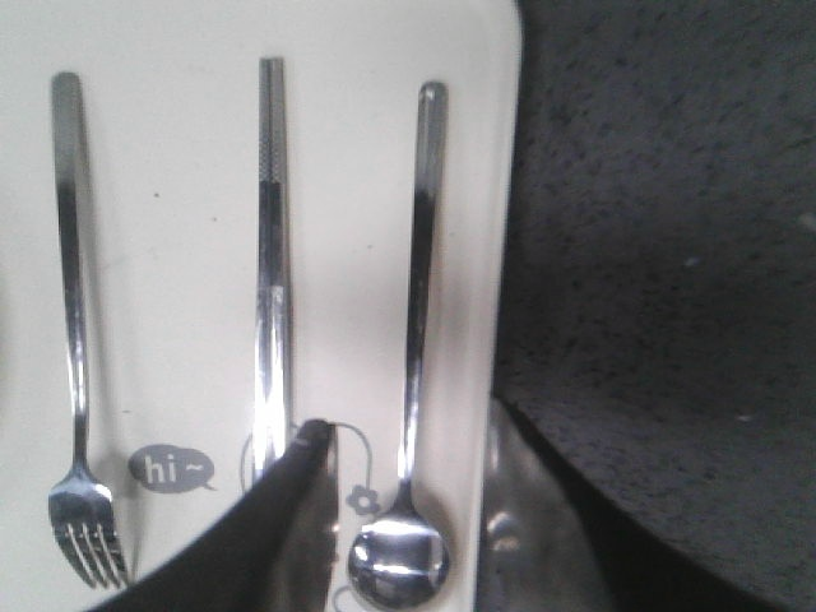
to point at the fork at (x=80, y=502) how must the gripper move in left right and up down
Measure in centimetres.

11.6 centimeters left, then 7.5 centimeters down

Fingertips to the white plate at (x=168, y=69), what's the distance in centimetres?

17.3 centimeters

Sighting down the gripper, is the spoon at (x=398, y=557) within 4 centimeters of that line?

No

